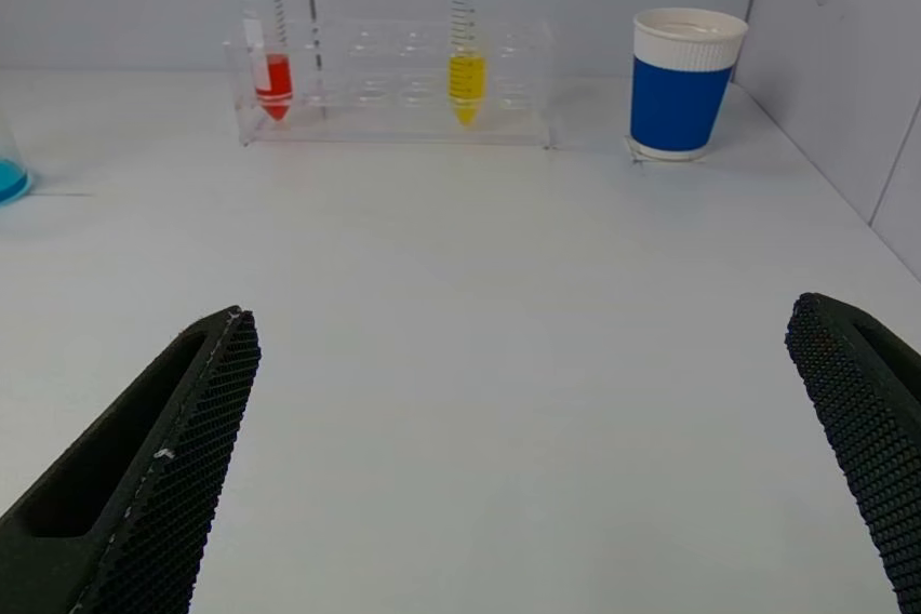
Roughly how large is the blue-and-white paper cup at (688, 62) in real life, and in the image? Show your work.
Actual size ≈ 11.0 cm
Edge pixels: (685, 159), (691, 8)
Apparent size = √((691 - 685)² + (159 - 8)²) = 151 px
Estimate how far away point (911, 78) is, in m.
0.411
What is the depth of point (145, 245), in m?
0.420
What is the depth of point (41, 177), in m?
0.492
